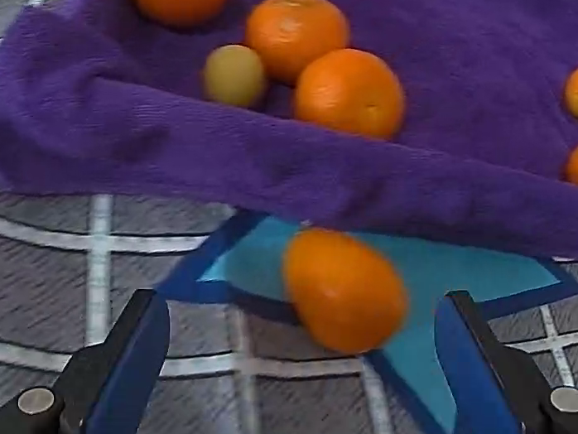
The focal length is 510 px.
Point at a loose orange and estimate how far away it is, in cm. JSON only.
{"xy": [343, 291], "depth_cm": 13.7}
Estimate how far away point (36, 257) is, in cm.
13.4
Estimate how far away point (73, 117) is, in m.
0.131
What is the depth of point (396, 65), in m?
0.235
